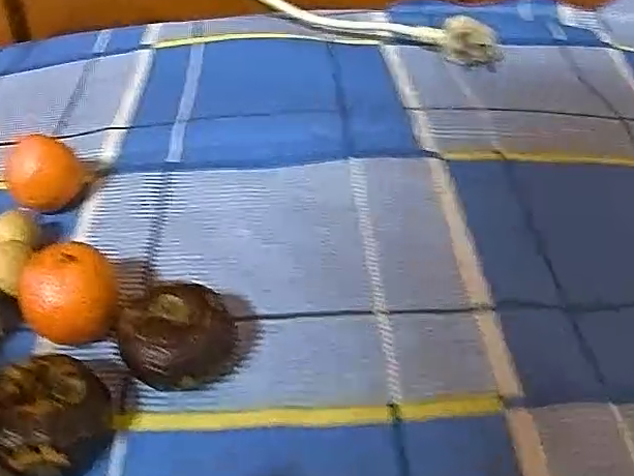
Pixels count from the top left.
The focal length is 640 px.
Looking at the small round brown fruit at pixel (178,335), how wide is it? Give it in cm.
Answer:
4.2 centimetres
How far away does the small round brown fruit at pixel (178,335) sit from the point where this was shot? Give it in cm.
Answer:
20.9 centimetres
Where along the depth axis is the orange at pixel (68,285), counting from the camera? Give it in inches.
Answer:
8.5 inches
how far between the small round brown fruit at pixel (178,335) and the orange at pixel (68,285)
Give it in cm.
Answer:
4.7 centimetres
